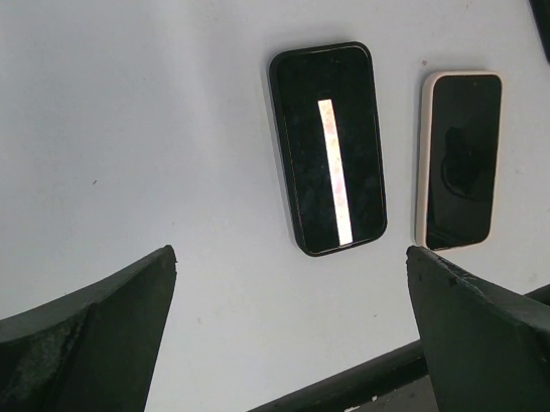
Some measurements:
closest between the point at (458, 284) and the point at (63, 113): The point at (458, 284).
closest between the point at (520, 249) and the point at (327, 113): The point at (327, 113).
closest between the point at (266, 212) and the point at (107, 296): The point at (107, 296).
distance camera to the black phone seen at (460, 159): 321 mm.
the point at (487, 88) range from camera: 312 mm.
